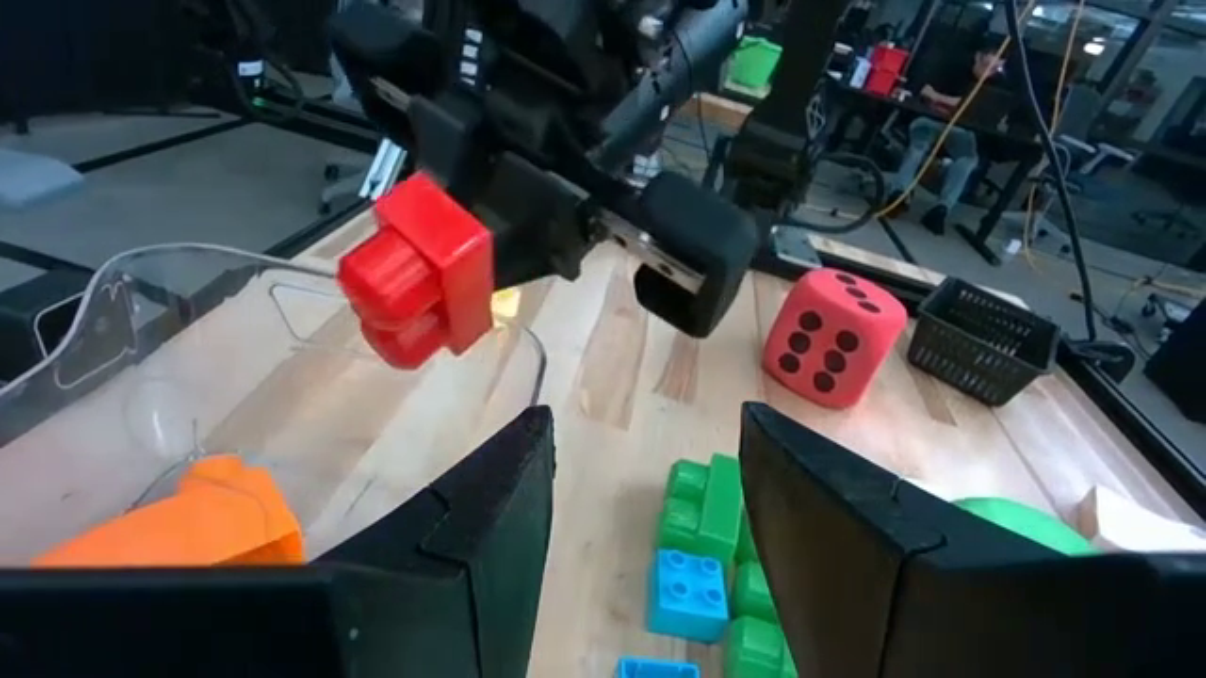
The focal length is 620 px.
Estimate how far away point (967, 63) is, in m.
3.403
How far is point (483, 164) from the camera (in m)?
0.229
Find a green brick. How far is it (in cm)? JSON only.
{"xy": [750, 592], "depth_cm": 28.2}
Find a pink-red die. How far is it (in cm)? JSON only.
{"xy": [839, 322], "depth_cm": 43.5}
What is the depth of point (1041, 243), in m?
4.106
